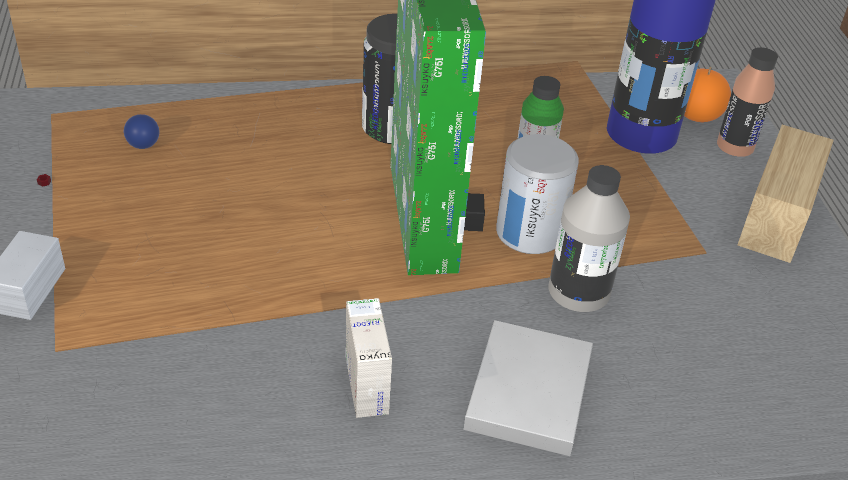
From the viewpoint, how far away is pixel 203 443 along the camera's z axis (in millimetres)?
920

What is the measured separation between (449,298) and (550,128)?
0.833 feet

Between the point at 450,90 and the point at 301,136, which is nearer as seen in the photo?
the point at 450,90

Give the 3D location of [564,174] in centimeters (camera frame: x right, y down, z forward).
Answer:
(14.1, -6.6, 105.5)

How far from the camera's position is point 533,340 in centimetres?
100.5

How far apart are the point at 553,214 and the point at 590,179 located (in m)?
0.109

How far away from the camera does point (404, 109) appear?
3.472 feet

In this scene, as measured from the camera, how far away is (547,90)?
117.0 cm

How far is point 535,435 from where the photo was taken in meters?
0.925

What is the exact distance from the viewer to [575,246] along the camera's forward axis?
101.2cm

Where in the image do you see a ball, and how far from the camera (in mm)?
(141,131), 1191 mm

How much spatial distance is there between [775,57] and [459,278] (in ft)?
1.500

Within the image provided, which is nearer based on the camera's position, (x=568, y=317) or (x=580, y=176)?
(x=568, y=317)

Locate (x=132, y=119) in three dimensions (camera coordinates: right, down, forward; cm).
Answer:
(-33.1, -13.7, 119.6)

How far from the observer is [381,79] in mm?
1189

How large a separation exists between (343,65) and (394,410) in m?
0.818

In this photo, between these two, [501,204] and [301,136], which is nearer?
[501,204]

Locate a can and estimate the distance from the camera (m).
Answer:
(535,192), 1.062 m

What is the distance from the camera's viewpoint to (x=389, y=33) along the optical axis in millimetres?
1174
